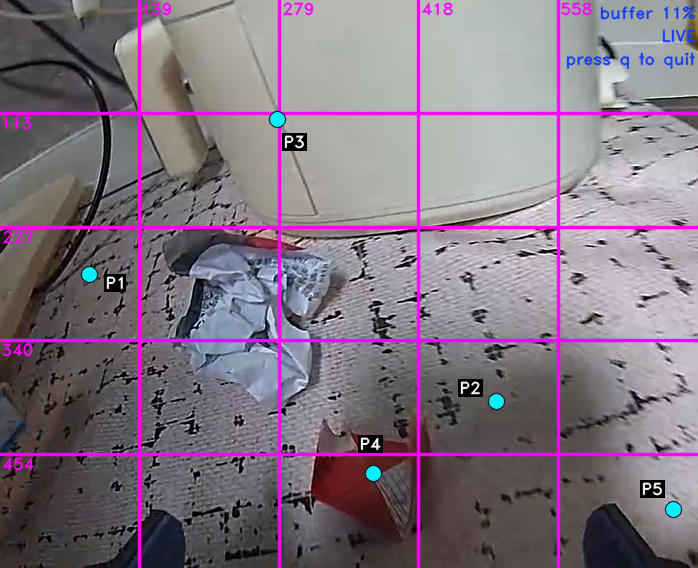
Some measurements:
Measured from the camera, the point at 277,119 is 208mm away.
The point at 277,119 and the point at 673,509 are 213mm apart.
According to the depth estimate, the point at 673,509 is 128mm from the camera.
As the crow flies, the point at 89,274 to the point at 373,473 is 267mm.
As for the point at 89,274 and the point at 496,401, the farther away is the point at 89,274.
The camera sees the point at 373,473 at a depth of 169mm.
